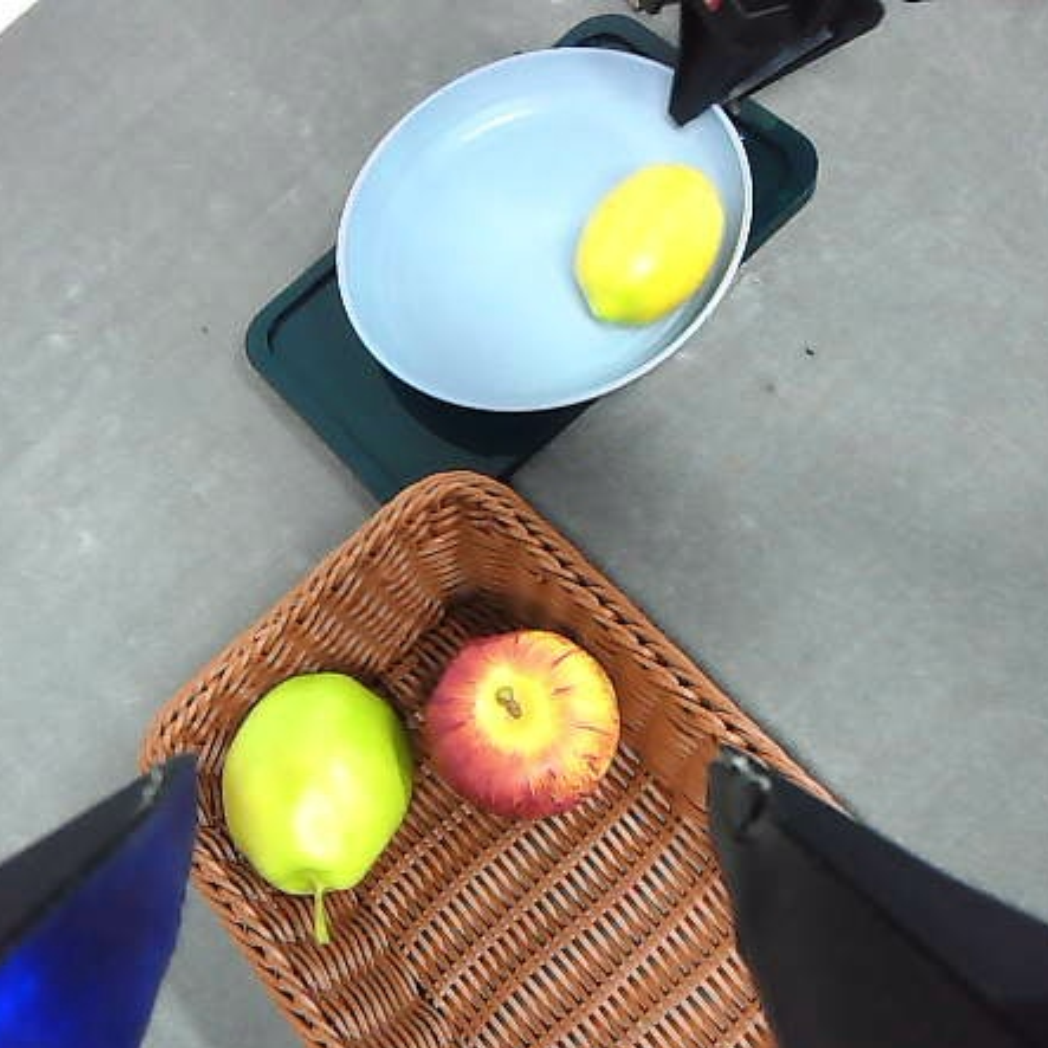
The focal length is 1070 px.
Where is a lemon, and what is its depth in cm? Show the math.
Location: (651, 242)
Edge pixels: (583, 296), (718, 191)
Apparent size = √((718 - 583)² + (296 - 191)²) = 171 px
Physical size ≈ 7.6 cm
Depth = focal length × physical size / apparent size = 1070 × 7.6 / 171 = 47.6 cm
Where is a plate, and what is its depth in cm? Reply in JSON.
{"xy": [488, 237], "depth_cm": 55.5}
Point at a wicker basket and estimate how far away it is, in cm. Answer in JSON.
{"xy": [628, 994], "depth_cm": 42.0}
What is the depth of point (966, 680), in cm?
43.3
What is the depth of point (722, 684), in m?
0.457
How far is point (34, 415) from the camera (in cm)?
60.1
